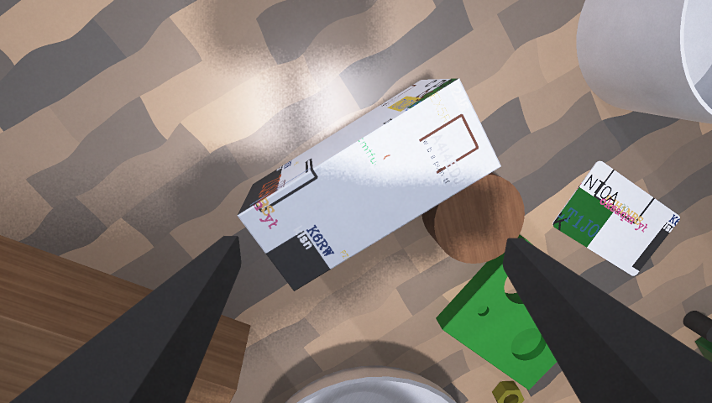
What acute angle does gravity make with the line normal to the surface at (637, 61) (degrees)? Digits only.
87
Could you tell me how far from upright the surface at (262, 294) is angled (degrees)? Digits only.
90
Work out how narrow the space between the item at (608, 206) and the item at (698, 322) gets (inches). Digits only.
2.6
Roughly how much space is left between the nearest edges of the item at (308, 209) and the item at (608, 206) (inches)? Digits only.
3.6
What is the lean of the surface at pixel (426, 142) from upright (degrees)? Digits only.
90
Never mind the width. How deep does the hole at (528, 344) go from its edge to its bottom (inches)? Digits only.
0.3
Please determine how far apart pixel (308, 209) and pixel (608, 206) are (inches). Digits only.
8.7
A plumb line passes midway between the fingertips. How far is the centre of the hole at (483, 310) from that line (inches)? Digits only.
5.1
